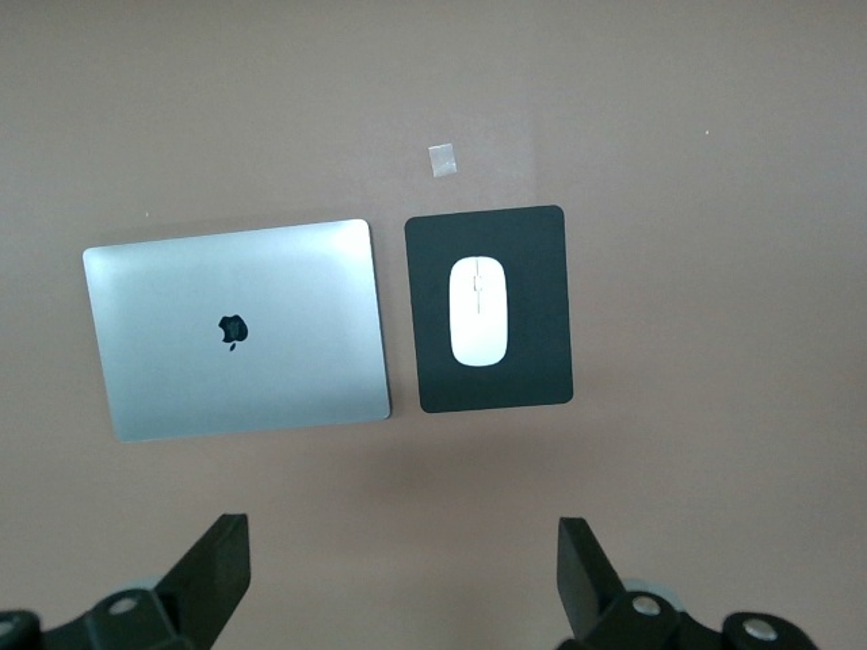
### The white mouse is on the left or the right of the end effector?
Right

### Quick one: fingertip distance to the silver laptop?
43.3 cm

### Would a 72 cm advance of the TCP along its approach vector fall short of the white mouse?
No

